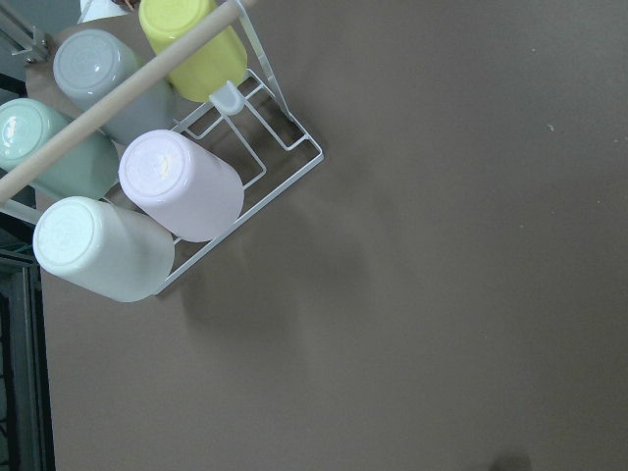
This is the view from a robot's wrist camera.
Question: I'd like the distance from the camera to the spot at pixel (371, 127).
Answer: 47.1cm from the camera.

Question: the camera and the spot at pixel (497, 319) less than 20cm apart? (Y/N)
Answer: N

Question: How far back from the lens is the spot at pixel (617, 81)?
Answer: 44.8cm.

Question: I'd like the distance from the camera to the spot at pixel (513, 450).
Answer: Its depth is about 39.1cm.

